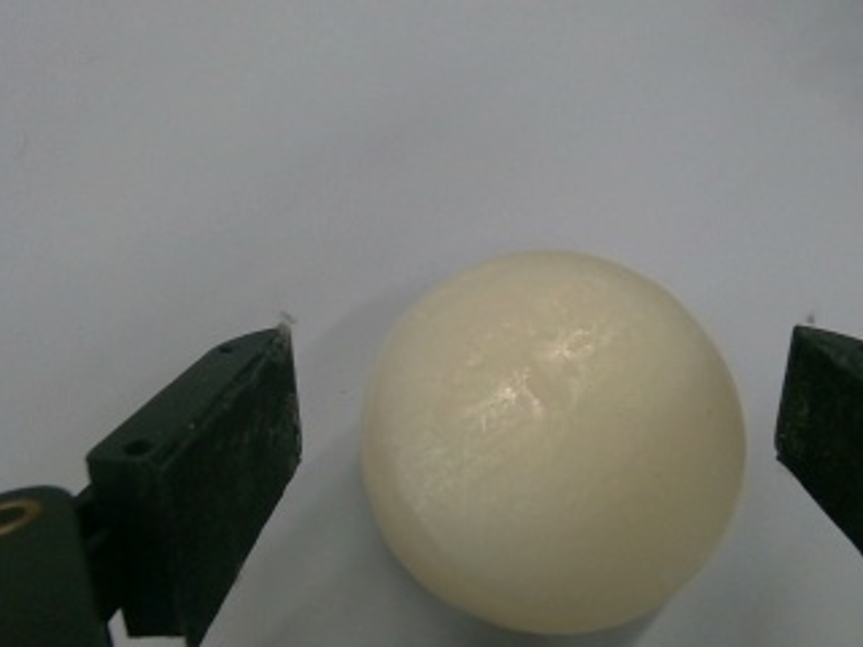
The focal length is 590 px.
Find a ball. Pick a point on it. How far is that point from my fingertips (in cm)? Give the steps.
Where the fingertips would meet: at (527, 362), depth ≈ 11.4 cm
Ball: at (554, 419), depth ≈ 9.4 cm
Ahead = object depth - fingertip depth = 9.4 - 11.4 = -2.0 cm
Right of the fingertips ≈ 0.3 cm
Down from the fingertips ≈ 0.8 cm
Total distance = sqrt(ahead^2 + right^2 + down^2) = sqrt((-2.0)^2 + 0.3^2 + 0.8^2) = 2.2 cm
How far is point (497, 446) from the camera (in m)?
0.092
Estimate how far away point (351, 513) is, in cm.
12.1
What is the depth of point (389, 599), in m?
0.114
